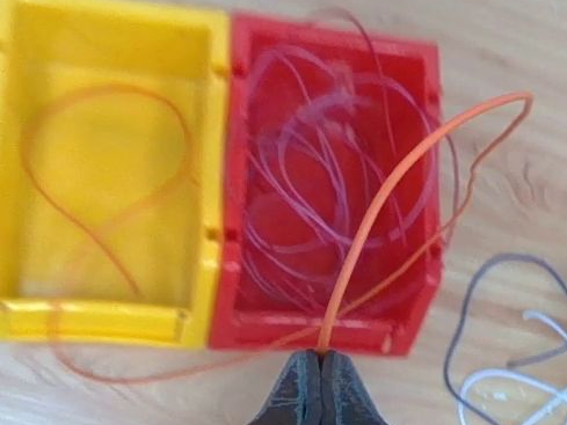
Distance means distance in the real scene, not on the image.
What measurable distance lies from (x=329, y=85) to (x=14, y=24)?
0.178 metres

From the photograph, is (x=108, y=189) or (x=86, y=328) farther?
(x=108, y=189)

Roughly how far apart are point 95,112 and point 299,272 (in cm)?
15.8

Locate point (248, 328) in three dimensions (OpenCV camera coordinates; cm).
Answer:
(-1.9, 6.5, 41.7)

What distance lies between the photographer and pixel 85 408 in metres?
0.431

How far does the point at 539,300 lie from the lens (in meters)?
0.502

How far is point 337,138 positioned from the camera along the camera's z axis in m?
0.495

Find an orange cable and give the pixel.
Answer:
[391, 196]

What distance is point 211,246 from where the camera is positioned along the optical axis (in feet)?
1.266

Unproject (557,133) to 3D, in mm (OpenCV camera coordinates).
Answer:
(196, -56, 535)

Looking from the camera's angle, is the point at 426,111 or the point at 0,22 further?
the point at 426,111

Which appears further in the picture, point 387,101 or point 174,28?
point 387,101

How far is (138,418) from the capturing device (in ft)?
1.425

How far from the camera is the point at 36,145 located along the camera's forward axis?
0.458 m

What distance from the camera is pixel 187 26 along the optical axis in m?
0.414

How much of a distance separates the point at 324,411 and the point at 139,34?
35.2 cm

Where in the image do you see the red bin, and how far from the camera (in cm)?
[261, 322], 41.7 cm

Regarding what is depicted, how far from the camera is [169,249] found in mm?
459

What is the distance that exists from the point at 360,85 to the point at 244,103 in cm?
8.4
